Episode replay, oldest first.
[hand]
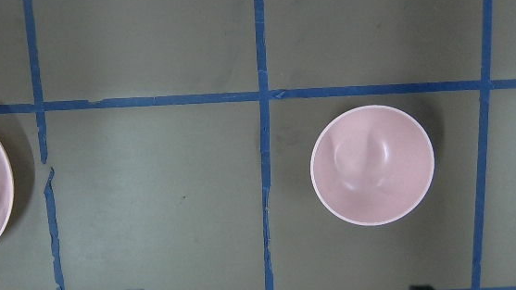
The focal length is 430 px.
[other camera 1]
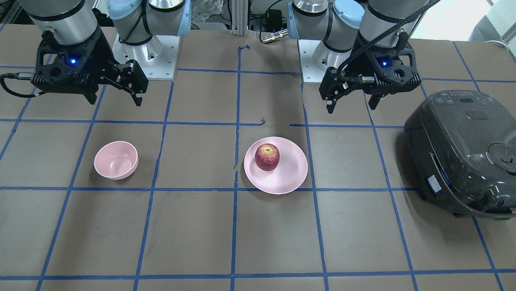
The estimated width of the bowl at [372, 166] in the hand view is 12.1 cm.
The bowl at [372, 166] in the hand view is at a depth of 46.5 cm.
